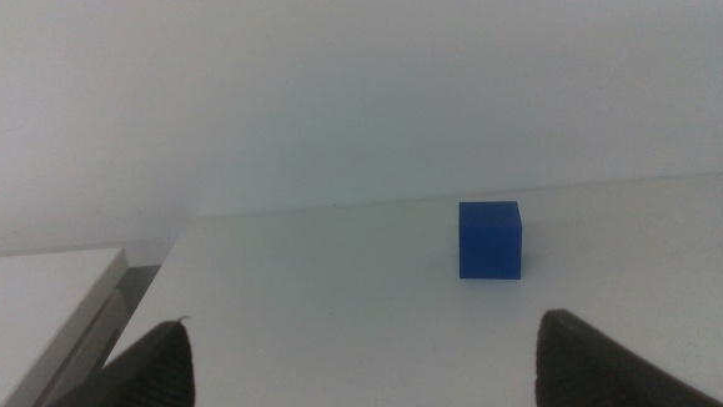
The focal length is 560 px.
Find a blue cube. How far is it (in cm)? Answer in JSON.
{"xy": [492, 239], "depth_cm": 46.9}
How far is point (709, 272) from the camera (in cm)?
46.2
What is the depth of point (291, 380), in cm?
40.2
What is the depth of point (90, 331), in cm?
52.3
